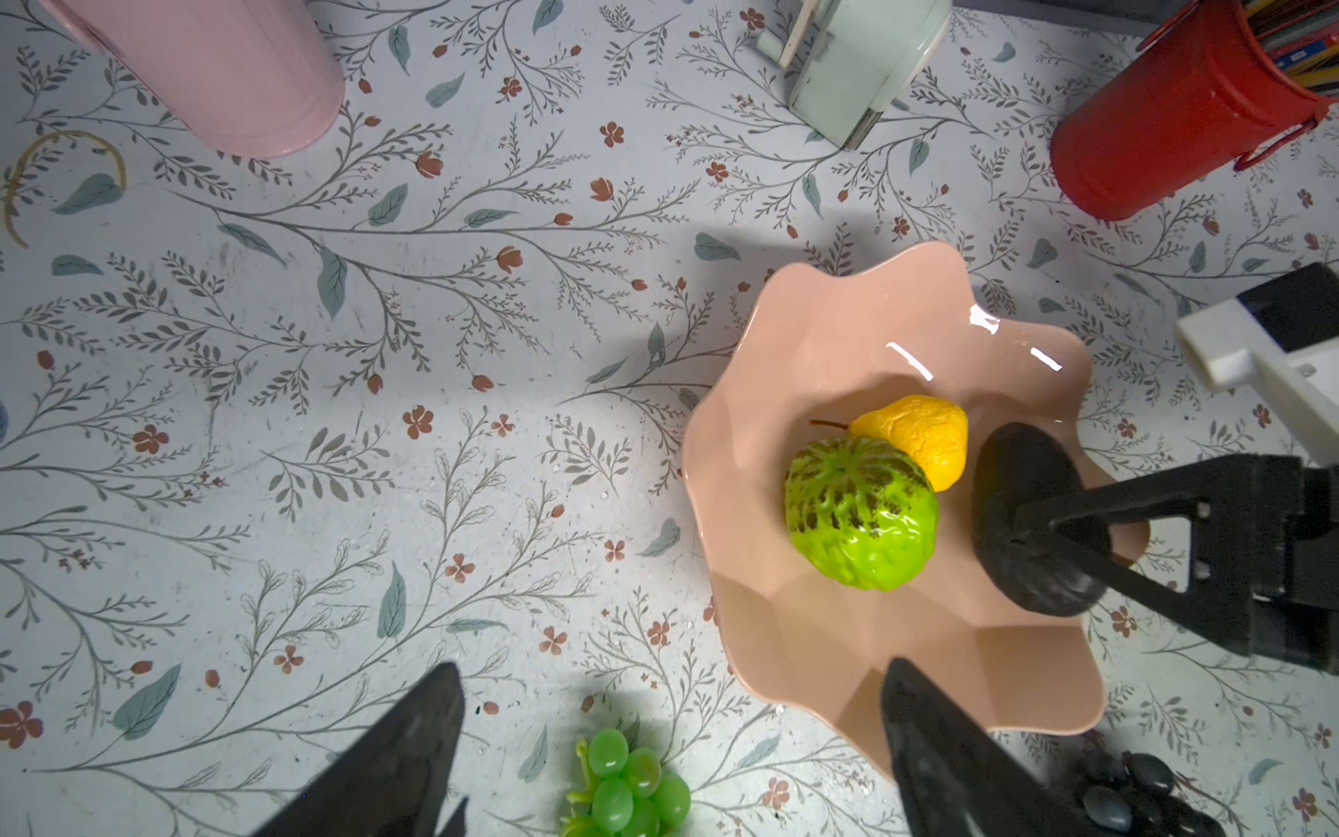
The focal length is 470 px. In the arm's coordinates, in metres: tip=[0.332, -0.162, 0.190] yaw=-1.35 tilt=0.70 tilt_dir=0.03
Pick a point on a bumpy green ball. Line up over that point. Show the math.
Bumpy green ball: at (862, 503)
Where the gripper would land: (614, 589)
Gap right in the image ~ 0.110 m
Gap up in the image ~ 0.041 m
Image right, in the arm's axes = (cos(yaw), sin(yaw)) = (cos(-1.35), sin(-1.35)) = (0.219, -0.976)
Image up, in the arm's axes = (-sin(yaw), cos(yaw)) = (0.976, 0.219)
Move = gap right * image right + gap up * image up = 0.110 * (0.219, -0.976) + 0.041 * (0.976, 0.219) = (0.064, -0.098) m
New position = tip + move = (0.332, -0.162) + (0.064, -0.098) = (0.396, -0.260) m
Distance to move = sqrt(0.064**2 + (-0.098)**2) = 0.117 m
Lined up already (within 0.02 m)? 0.117 >= 0.02, so no
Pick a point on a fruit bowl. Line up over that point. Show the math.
Fruit bowl: at (867, 338)
Where the gripper would land: (614, 589)
Gap right in the image ~ 0.147 m
Gap up in the image ~ 0.136 m
Image right, in the arm's axes = (cos(yaw), sin(yaw)) = (cos(-1.35), sin(-1.35)) = (0.219, -0.976)
Image up, in the arm's axes = (-sin(yaw), cos(yaw)) = (0.976, 0.219)
Move = gap right * image right + gap up * image up = 0.147 * (0.219, -0.976) + 0.136 * (0.976, 0.219) = (0.165, -0.114) m
New position = tip + move = (0.332, -0.162) + (0.165, -0.114) = (0.497, -0.276) m
Distance to move = sqrt(0.165**2 + (-0.114)**2) = 0.201 m
Lined up already (within 0.02 m)? 0.201 >= 0.02, so no
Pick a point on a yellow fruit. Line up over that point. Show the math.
Yellow fruit: at (923, 425)
Where the gripper would land: (614, 589)
Gap right in the image ~ 0.158 m
Gap up in the image ~ 0.080 m
Image right, in the arm's axes = (cos(yaw), sin(yaw)) = (cos(-1.35), sin(-1.35)) = (0.219, -0.976)
Image up, in the arm's axes = (-sin(yaw), cos(yaw)) = (0.976, 0.219)
Move = gap right * image right + gap up * image up = 0.158 * (0.219, -0.976) + 0.080 * (0.976, 0.219) = (0.113, -0.137) m
New position = tip + move = (0.332, -0.162) + (0.113, -0.137) = (0.445, -0.299) m
Distance to move = sqrt(0.113**2 + (-0.137)**2) = 0.178 m
Lined up already (within 0.02 m)? 0.178 >= 0.02, so no
